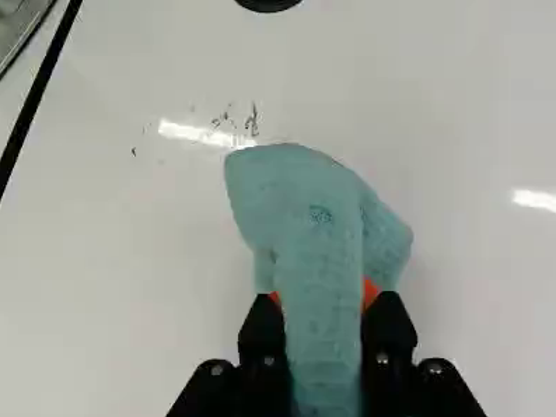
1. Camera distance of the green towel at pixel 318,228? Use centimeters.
11.9 cm
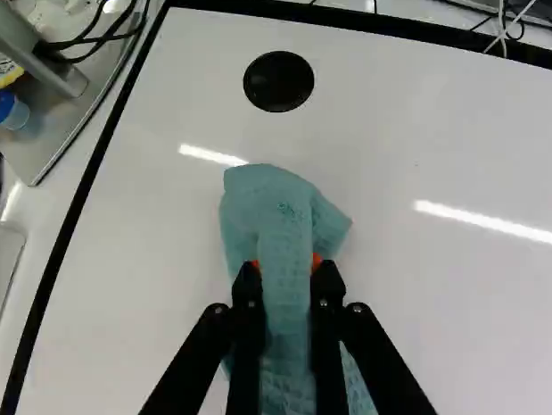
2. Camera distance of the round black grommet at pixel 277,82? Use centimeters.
27.4 cm
